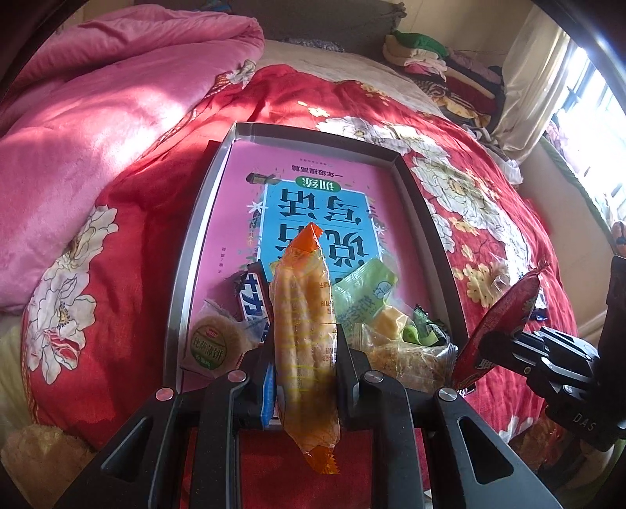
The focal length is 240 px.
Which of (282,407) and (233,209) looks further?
(233,209)

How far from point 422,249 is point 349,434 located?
0.625 feet

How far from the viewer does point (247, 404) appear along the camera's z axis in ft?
0.23

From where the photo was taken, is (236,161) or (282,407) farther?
(236,161)

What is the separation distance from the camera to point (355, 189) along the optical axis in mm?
265

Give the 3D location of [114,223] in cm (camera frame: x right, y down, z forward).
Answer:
(-20.0, -4.6, 18.8)

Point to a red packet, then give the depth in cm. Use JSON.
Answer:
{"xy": [499, 325], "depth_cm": 10.8}

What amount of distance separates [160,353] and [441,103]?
182.2 cm

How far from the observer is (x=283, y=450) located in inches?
5.02

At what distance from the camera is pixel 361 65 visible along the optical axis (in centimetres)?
87.4

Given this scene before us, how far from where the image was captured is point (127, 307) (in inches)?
5.86

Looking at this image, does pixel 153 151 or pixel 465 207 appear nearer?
pixel 153 151

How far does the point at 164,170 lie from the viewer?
21.2 centimetres

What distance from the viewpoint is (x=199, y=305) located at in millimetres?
163

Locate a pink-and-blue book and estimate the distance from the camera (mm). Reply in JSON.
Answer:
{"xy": [313, 196], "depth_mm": 245}

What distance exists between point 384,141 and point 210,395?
410 millimetres

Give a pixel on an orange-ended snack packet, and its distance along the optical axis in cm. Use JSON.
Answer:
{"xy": [304, 337], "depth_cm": 9.2}

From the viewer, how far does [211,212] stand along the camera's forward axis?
207 millimetres

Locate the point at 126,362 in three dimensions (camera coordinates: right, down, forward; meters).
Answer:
(-0.132, 0.069, 0.130)

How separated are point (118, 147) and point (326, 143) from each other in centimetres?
25.7

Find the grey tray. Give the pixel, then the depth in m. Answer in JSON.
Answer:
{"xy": [184, 274], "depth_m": 0.152}
